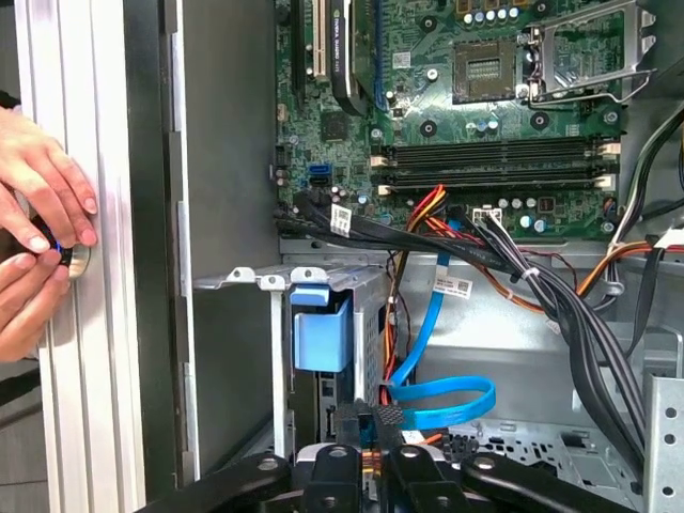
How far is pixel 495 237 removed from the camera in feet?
0.827

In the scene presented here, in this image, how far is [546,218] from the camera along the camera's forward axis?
29.0cm

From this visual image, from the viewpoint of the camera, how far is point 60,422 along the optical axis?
452mm

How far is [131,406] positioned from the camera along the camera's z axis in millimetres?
423

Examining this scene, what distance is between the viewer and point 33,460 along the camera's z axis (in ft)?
3.731

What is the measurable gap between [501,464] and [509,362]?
9.09 inches

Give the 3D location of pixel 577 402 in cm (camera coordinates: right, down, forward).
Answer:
(14.4, 8.5, 25.4)

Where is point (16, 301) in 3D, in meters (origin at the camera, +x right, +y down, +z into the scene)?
(-0.292, 0.037, 0.380)

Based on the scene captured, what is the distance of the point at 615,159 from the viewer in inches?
10.73

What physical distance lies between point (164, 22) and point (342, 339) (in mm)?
164

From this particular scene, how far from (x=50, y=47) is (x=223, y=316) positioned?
36.4 cm

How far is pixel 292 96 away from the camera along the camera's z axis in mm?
335

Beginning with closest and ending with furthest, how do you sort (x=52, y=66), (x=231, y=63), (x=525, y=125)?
(x=231, y=63), (x=525, y=125), (x=52, y=66)

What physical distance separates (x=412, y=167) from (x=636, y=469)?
217 millimetres

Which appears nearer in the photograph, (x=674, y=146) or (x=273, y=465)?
(x=273, y=465)

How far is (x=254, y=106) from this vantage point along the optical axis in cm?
30.1

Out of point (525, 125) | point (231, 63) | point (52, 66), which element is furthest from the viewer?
point (52, 66)

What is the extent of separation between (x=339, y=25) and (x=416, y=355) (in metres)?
0.210

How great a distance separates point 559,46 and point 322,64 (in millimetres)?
163

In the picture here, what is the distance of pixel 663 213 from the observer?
0.277 meters

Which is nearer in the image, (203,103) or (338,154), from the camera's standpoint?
(203,103)

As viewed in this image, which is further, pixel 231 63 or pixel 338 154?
pixel 338 154

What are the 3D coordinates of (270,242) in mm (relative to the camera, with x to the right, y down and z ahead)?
(-54, -15, 336)
